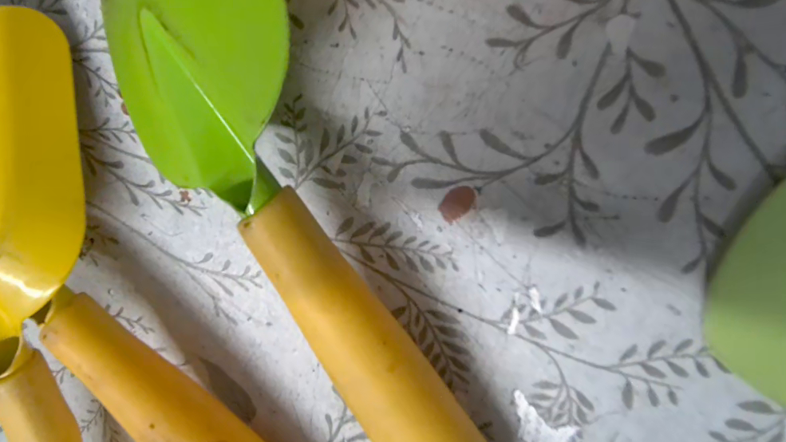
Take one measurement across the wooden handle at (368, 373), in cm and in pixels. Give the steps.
Real span ≈ 2.2 cm
Opposite edges: (341, 394), (413, 342)
Span in the image = √((413 − 341)² + (394 − 342)²) = 89 px
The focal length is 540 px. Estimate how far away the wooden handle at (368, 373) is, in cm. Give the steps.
Distance from the camera = focal length × real span ÷ span in the image = 540 × 2.2 ÷ 89 = 13.3 cm
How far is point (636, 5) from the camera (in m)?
0.127
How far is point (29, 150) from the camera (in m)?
0.158
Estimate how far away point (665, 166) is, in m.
0.132
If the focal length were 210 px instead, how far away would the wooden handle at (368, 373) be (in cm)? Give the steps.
Distance from the camera = focal length × real span ÷ span in the image = 210 × 2.2 ÷ 89 = 5.2 cm
